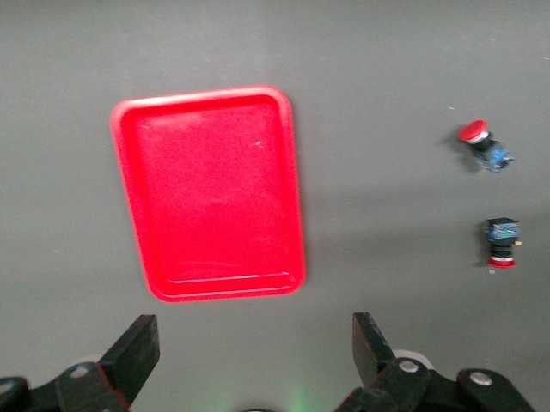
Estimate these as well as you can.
Question: What depth does the camera see pixel (16, 291) at?
Answer: roughly 602 millimetres

Question: Which is at less depth: pixel (438, 140) or pixel (527, 371)?
Answer: pixel (438, 140)

Question: How far back from the lens is pixel (449, 216)?
Answer: roughly 545 millimetres

